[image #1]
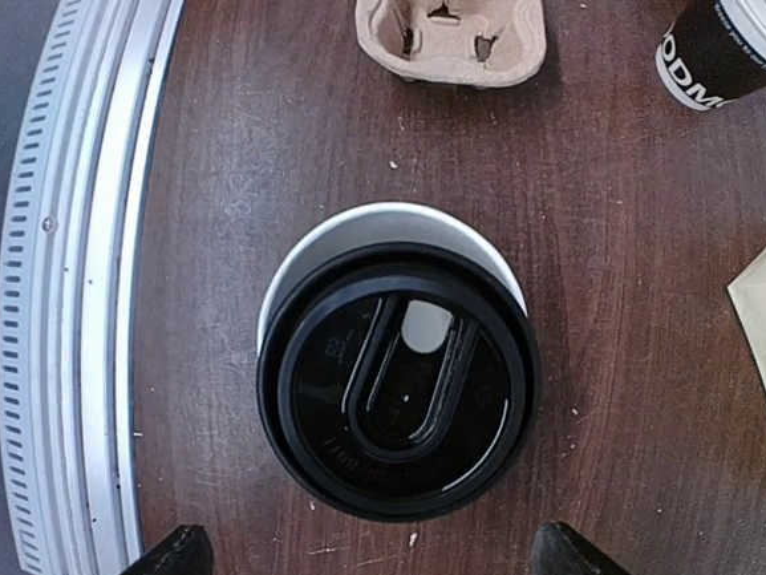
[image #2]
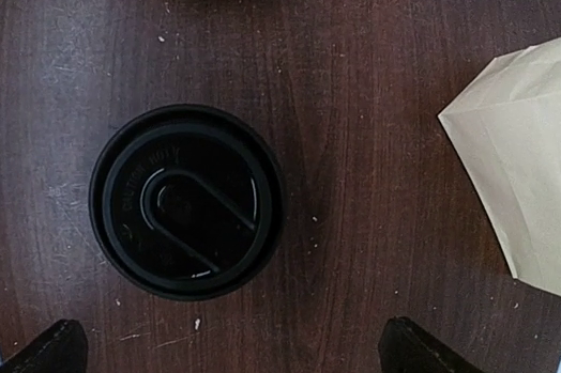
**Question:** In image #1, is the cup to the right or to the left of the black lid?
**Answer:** right

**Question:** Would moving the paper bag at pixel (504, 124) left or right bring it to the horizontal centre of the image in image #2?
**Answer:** left

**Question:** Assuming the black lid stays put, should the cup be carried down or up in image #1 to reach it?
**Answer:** down

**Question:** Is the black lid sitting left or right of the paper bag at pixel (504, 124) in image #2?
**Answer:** left

